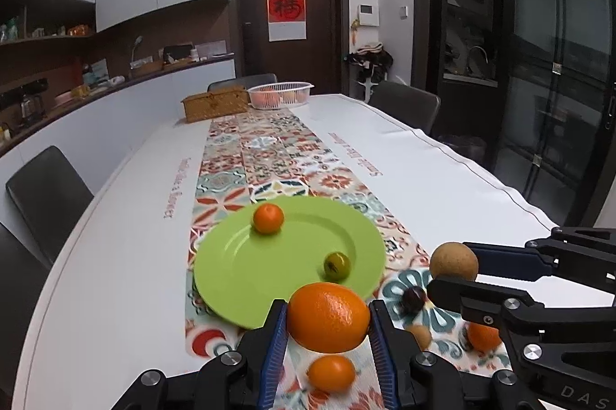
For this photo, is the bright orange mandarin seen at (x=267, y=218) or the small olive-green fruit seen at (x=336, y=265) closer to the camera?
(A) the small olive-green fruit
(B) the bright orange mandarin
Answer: A
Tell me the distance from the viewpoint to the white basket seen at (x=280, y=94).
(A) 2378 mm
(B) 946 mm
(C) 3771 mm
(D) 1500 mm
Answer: B
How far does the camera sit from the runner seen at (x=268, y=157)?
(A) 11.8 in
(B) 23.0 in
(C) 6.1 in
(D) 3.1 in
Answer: B
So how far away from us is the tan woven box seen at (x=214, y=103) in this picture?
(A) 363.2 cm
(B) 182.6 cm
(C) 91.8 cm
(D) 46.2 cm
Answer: C
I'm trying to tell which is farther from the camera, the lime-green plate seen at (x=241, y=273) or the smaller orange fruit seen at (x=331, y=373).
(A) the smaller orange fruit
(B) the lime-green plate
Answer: B
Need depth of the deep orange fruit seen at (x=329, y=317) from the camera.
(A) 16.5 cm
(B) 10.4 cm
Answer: B
